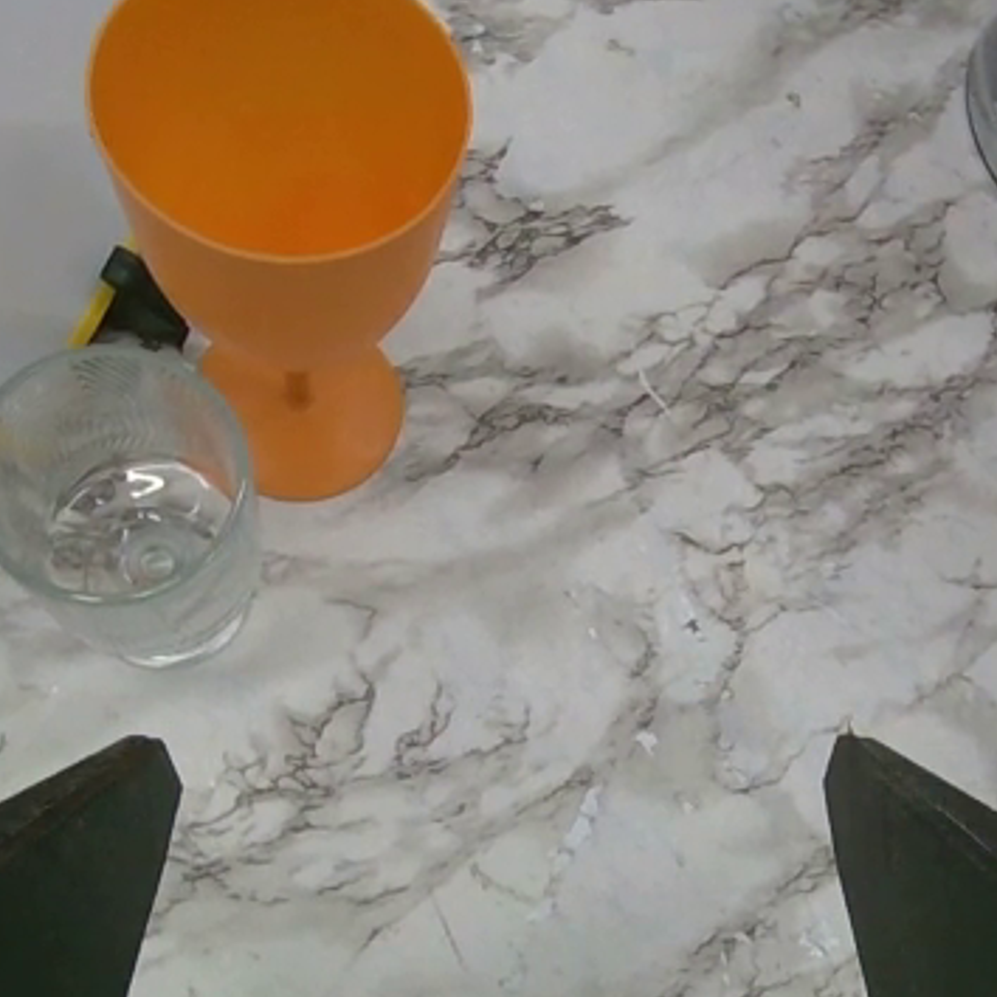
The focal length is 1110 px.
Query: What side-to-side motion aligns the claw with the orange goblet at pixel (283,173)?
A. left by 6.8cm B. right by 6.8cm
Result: A. left by 6.8cm
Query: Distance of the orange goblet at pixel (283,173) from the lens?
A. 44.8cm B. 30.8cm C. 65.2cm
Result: B. 30.8cm
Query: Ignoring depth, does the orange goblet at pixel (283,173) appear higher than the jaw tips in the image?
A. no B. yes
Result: B. yes
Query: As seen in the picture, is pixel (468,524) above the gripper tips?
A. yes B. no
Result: A. yes
